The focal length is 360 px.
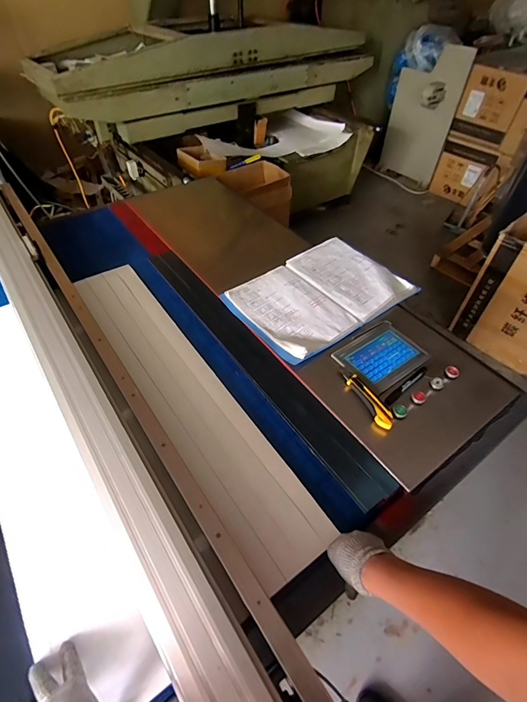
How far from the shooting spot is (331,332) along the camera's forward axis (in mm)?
890

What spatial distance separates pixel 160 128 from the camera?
6.722 feet

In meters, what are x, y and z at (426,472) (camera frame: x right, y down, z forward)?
(0.306, 0.229, 0.679)

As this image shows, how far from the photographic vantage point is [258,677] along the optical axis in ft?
1.33

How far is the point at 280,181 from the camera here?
2.02m

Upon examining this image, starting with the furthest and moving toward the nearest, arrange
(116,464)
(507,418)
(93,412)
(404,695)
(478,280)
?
(478,280) → (404,695) → (507,418) → (93,412) → (116,464)

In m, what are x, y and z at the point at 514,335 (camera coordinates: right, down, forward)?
(1.159, -0.070, 1.674)

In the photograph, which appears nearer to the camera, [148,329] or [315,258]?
[148,329]

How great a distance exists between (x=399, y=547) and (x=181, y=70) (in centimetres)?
250.1

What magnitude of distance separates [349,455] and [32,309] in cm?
73.4

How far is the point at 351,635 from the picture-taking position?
3.552 feet

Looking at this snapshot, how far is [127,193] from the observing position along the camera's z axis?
2.15 metres

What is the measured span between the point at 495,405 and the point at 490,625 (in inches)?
22.61

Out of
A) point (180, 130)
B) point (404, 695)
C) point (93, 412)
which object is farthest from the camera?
point (180, 130)

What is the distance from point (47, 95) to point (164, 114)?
1.858 feet

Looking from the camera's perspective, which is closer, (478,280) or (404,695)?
(404,695)

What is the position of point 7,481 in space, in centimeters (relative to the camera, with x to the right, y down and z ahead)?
(-46.1, 23.6, 65.2)

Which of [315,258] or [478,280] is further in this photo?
[478,280]

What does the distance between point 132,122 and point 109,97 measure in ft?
0.49

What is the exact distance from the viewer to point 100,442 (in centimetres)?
58.9

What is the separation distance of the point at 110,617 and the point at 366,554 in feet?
1.26

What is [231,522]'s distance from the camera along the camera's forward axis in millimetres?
605

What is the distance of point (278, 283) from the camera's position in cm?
100.8
